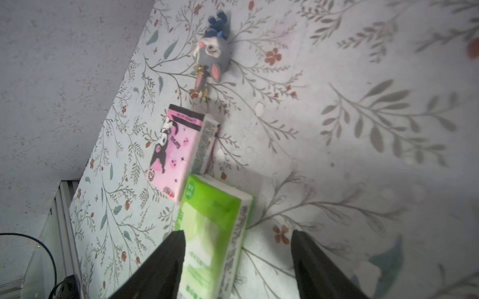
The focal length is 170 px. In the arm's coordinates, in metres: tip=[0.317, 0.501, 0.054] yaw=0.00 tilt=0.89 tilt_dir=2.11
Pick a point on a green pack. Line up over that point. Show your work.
Green pack: at (213, 232)
Where the gripper would land: (261, 231)
Error right in the picture ~ -0.020 m
Error up in the picture ~ 0.002 m
Picture right, in the arm's axes = (cos(yaw), sin(yaw)) = (cos(0.00), sin(0.00)) = (1.000, 0.000)
Picture up, in the arm's axes = (-sin(yaw), cos(yaw)) = (0.000, 1.000)
Move = error right * picture right + error up * picture up = -0.020 * (1.000, 0.000) + 0.002 * (0.000, 1.000) = (-0.020, 0.002) m
New position = tip + move = (0.317, 0.501) + (-0.020, 0.002) = (0.297, 0.503) m
Length of the move = sqrt((-0.020)**2 + 0.002**2) = 0.02010 m
Lined up already (within 0.02 m)? 0.02010 >= 0.02, so no
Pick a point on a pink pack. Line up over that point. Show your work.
Pink pack: at (176, 152)
Where the gripper would land: (261, 231)
Error right in the picture ~ -0.063 m
Error up in the picture ~ 0.056 m
Picture right, in the arm's axes = (cos(yaw), sin(yaw)) = (cos(0.00), sin(0.00)) = (1.000, 0.000)
Picture up, in the arm's axes = (-sin(yaw), cos(yaw)) = (0.000, 1.000)
Move = error right * picture right + error up * picture up = -0.063 * (1.000, 0.000) + 0.056 * (0.000, 1.000) = (-0.063, 0.056) m
New position = tip + move = (0.317, 0.501) + (-0.063, 0.056) = (0.254, 0.557) m
Length of the move = sqrt((-0.063)**2 + 0.056**2) = 0.084 m
Lined up already (within 0.02 m)? 0.084 >= 0.02, so no
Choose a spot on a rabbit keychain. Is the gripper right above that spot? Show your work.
Rabbit keychain: at (213, 51)
Where the gripper would land: (261, 231)
Error right in the picture ~ -0.025 m
Error up in the picture ~ 0.134 m
Picture right, in the arm's axes = (cos(yaw), sin(yaw)) = (cos(0.00), sin(0.00)) = (1.000, 0.000)
Picture up, in the arm's axes = (-sin(yaw), cos(yaw)) = (0.000, 1.000)
Move = error right * picture right + error up * picture up = -0.025 * (1.000, 0.000) + 0.134 * (0.000, 1.000) = (-0.025, 0.134) m
New position = tip + move = (0.317, 0.501) + (-0.025, 0.134) = (0.292, 0.635) m
Length of the move = sqrt((-0.025)**2 + 0.134**2) = 0.136 m
Lined up (within 0.02 m)? 0.136 >= 0.02, so no
